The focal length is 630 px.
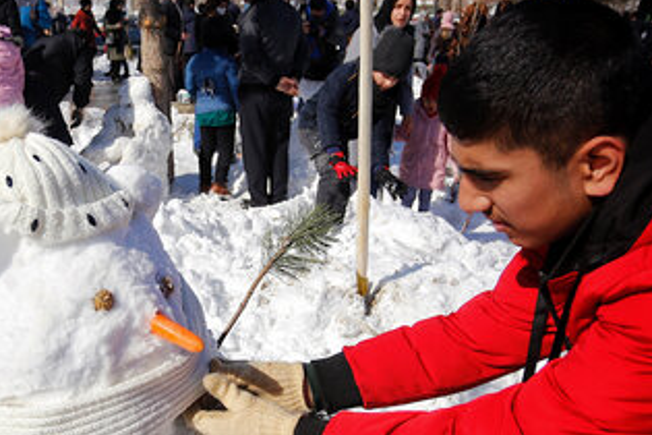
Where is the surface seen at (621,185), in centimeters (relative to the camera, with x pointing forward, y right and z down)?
(127, 52, -5)

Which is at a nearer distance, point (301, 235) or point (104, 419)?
point (104, 419)

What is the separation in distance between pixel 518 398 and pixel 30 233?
3.35ft

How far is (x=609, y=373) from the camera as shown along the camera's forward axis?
1.23 m

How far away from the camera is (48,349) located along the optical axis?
1.08 meters

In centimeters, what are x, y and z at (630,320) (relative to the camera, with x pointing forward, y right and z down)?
(122, 52, 19)

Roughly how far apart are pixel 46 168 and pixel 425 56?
764 cm

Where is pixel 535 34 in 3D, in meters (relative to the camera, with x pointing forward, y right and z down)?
(1.21, 0.34, -0.30)

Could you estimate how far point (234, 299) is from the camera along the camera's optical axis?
3808 mm

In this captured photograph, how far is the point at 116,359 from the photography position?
1175mm

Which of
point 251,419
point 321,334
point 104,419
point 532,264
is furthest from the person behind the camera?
point 321,334

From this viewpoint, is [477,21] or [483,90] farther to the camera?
[477,21]

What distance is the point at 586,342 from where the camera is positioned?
4.28 ft

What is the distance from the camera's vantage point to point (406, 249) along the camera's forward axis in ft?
14.0

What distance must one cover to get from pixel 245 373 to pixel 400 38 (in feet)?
12.2

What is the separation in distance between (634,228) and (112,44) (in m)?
11.8

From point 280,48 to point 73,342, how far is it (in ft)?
14.8

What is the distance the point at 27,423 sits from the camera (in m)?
1.05

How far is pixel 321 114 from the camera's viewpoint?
14.9 feet

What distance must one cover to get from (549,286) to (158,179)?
2.89 feet

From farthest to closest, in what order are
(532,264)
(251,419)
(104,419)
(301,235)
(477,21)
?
(477,21)
(301,235)
(532,264)
(251,419)
(104,419)

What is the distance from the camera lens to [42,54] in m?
5.43

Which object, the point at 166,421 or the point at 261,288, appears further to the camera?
the point at 261,288
